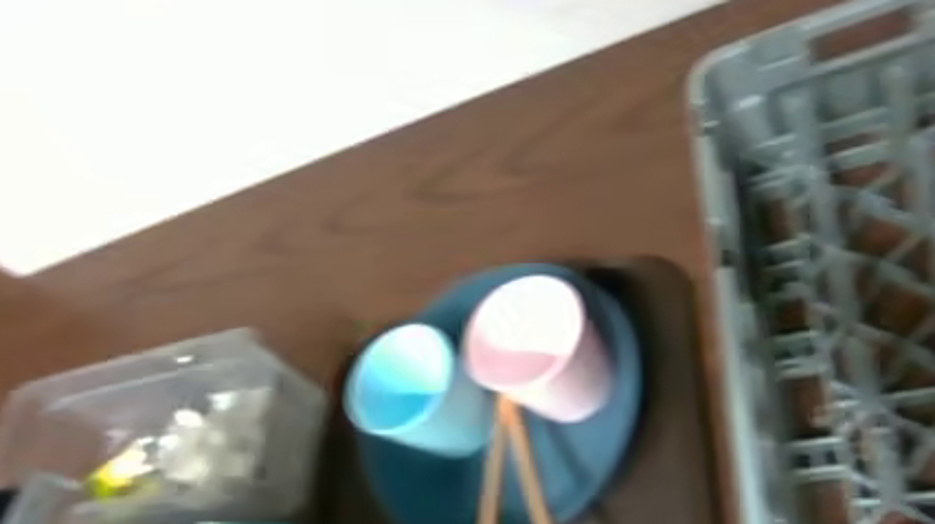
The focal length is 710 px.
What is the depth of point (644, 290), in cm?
50.4
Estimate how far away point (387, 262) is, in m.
0.66
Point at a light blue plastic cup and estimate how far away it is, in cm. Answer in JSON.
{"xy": [413, 402], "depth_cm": 48.2}
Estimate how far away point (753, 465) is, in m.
0.32
